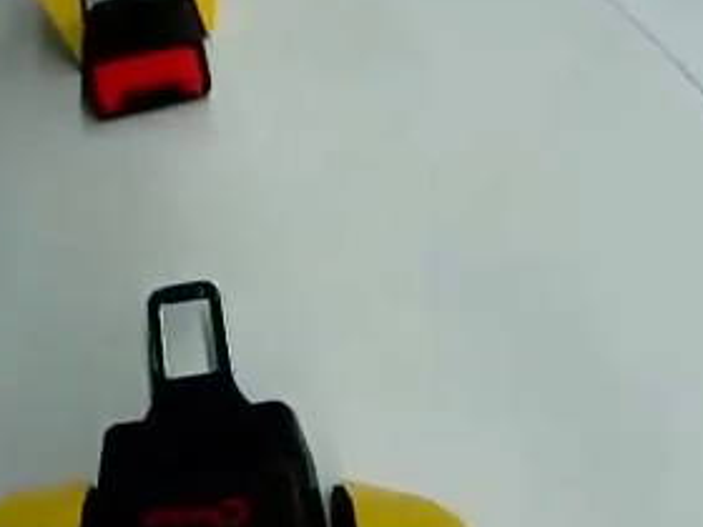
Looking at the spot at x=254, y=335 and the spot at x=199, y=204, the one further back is the spot at x=199, y=204.
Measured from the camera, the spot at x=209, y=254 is 0.16 meters away.
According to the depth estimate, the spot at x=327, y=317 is 0.16 meters from the camera.
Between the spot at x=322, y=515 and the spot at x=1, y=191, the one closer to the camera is the spot at x=322, y=515.
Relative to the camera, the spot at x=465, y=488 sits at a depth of 0.13 meters.
